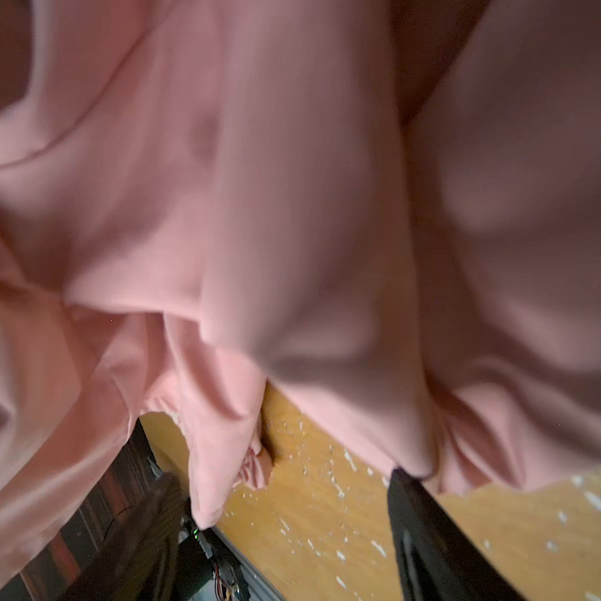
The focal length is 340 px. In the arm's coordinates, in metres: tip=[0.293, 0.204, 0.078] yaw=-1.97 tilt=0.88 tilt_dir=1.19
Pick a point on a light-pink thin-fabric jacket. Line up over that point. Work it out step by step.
Light-pink thin-fabric jacket: at (152, 178)
Spot straight below the gripper: (408, 378)
Offset right in the image ≈ -0.050 m
Offset up in the image ≈ 0.073 m
Image right, in the arm's axes = (cos(yaw), sin(yaw)) = (cos(-1.97), sin(-1.97)) = (-0.389, -0.921)
Image up, in the arm's axes = (-sin(yaw), cos(yaw)) = (0.921, -0.389)
Move = offset right × image right + offset up × image up = -0.050 × (-0.389, -0.921) + 0.073 × (0.921, -0.389) = (0.087, 0.018) m
Goal = tip + move = (0.293, 0.204) + (0.087, 0.018) = (0.380, 0.222) m
Distance to move = √(0.087² + 0.018²) = 0.089 m
Already lined up (within 0.02 m)? 0.089 ≥ 0.02, so no
